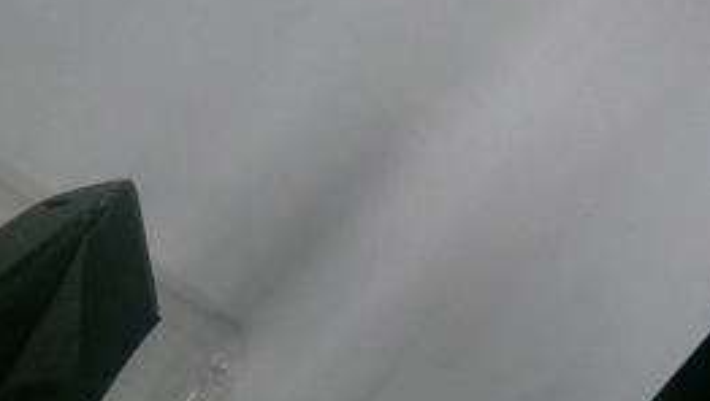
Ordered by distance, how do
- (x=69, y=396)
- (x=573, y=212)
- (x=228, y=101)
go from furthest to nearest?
(x=573, y=212)
(x=228, y=101)
(x=69, y=396)

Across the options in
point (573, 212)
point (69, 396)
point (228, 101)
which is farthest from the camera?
point (573, 212)

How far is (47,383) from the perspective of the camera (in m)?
0.069

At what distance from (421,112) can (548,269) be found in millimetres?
66

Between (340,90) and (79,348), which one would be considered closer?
(79,348)

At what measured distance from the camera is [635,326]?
19.3cm

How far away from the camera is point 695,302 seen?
19.5cm

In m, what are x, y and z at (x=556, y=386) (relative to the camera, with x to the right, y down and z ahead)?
(0.069, 0.064, 0.192)

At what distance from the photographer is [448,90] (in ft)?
0.555

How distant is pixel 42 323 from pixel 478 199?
0.131 metres

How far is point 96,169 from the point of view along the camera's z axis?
0.521ft

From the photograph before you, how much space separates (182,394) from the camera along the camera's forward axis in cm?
17.3

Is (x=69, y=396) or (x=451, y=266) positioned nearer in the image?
(x=69, y=396)

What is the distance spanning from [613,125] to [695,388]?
14.4 cm

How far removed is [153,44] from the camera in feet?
0.511

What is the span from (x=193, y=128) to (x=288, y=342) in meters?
0.066

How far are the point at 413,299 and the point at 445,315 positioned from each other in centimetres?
1.2

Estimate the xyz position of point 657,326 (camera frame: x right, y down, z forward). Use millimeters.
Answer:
(106, 44, 194)

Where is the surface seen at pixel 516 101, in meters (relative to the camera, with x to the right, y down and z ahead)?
(0.048, -0.029, 0.172)

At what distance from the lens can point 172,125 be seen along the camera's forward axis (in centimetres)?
16.0

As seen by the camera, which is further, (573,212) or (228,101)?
(573,212)

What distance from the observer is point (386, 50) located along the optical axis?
0.164 metres

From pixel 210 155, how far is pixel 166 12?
3.7cm
